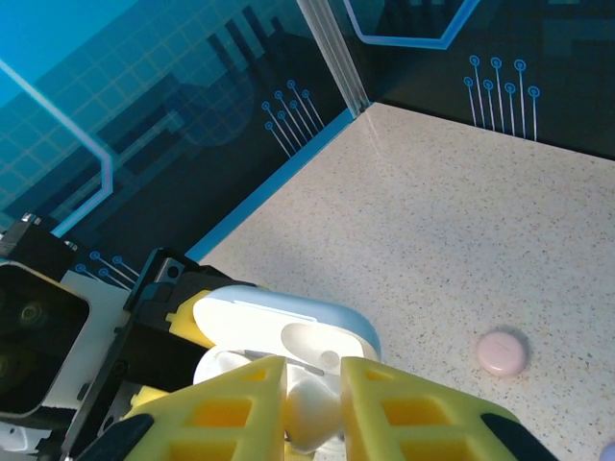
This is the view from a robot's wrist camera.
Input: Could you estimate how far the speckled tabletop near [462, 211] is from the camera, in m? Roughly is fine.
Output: Approx. 0.56 m.
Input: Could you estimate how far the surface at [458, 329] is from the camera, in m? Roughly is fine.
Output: Approx. 0.46 m.
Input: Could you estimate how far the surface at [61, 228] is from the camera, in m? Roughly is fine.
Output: Approx. 0.69 m.
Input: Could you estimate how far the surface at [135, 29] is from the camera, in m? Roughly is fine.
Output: Approx. 0.62 m.
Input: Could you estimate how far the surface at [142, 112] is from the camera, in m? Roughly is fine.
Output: Approx. 0.68 m.
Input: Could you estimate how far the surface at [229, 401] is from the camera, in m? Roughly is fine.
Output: Approx. 0.07 m.
